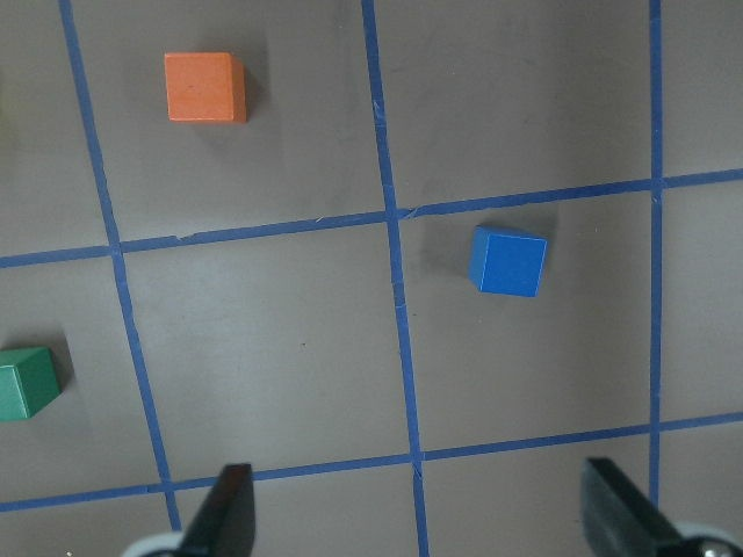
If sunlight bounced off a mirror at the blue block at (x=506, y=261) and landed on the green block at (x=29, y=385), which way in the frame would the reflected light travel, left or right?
left
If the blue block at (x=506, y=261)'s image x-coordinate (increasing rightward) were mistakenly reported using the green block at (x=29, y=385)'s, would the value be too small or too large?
too small
